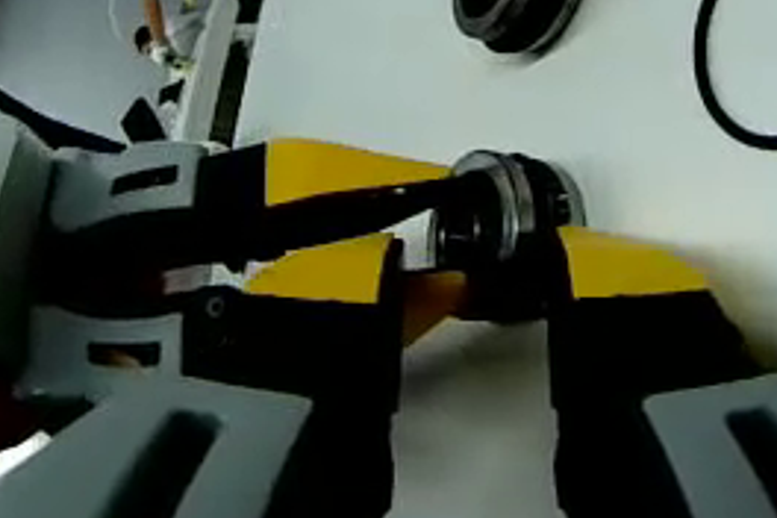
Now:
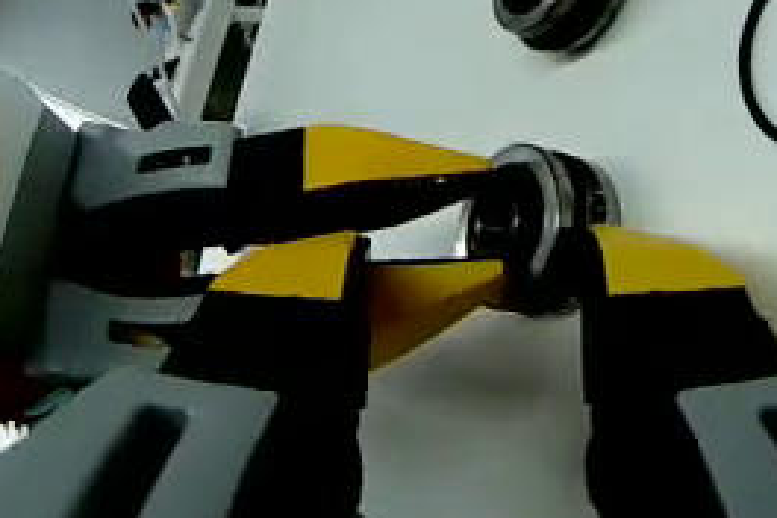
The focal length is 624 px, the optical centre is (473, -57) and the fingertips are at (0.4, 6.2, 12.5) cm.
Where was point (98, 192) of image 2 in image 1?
[75, 216]
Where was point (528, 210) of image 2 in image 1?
[488, 217]
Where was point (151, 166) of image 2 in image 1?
[123, 187]
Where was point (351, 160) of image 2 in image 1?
[311, 174]
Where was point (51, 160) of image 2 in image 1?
[28, 186]
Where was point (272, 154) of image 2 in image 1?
[235, 171]
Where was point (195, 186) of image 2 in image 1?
[164, 206]
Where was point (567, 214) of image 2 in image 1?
[528, 219]
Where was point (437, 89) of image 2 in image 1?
[409, 97]
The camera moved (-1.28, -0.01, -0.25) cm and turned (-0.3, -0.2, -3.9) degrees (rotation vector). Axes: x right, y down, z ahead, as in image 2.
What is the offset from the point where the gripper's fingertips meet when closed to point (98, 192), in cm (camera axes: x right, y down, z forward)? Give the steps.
In image 1: (75, 216)
Lens distortion: too large to triangulate
Depth ≈ 14.5 cm
Right of the camera ≈ -10.8 cm
Down from the camera ≈ 7.2 cm
From the fingertips = (right, down, depth) - fingertips = (-10.8, 7.2, 14.5) - (0.4, 6.2, 12.5) = (-11.2, 1.0, 2.0) cm
If I closed now, would that point be between the fingertips? no
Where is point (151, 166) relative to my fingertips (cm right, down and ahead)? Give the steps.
In image 1: (123, 187)
Lens distortion: too large to triangulate
Depth ≈ 15.2 cm
Right of the camera ≈ -9.1 cm
Down from the camera ≈ 6.3 cm
From the fingertips = (right, down, depth) - fingertips = (-9.1, 6.3, 15.2) - (0.4, 6.2, 12.5) = (-9.5, 0.1, 2.7) cm
If I closed now, would that point be between the fingertips? no
